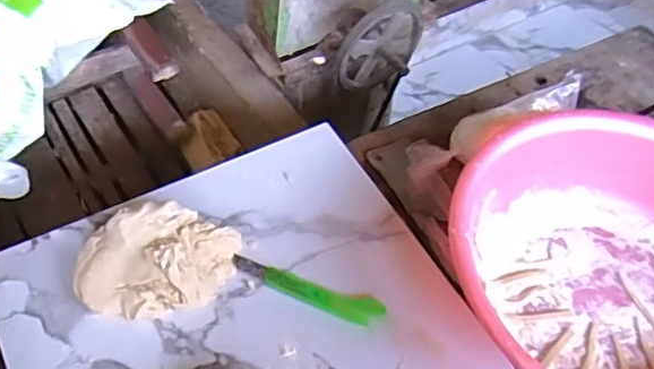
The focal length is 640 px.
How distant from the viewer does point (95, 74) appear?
4.248 ft

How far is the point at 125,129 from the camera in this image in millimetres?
1390

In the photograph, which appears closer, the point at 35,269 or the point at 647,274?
the point at 35,269

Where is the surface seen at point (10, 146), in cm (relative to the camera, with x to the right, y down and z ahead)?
(-53.5, -6.4, 103.6)

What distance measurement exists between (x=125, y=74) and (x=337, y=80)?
0.466 m

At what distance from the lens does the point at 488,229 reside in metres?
0.835

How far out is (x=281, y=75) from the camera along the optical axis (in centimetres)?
125.4

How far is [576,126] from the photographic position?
855 millimetres

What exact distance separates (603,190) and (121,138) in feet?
3.128

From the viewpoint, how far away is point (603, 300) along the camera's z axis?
824 millimetres

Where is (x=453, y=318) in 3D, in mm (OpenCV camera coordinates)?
(146, 157, 765)

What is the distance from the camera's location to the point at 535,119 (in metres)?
0.834

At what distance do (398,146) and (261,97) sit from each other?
0.409 meters

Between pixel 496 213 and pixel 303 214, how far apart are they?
25.0 centimetres

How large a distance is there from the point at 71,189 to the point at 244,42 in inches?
18.16

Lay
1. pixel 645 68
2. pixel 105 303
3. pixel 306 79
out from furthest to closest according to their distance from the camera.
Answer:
1. pixel 306 79
2. pixel 645 68
3. pixel 105 303

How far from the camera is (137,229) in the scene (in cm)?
71.8

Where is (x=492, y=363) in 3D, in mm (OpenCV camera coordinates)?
(186, 204, 744)

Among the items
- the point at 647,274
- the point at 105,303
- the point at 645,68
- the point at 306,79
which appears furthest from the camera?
the point at 306,79

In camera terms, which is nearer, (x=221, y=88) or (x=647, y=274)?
(x=647, y=274)

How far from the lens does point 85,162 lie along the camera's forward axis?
1.308m

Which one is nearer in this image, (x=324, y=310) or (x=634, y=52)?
(x=324, y=310)

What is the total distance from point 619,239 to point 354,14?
2.091 ft
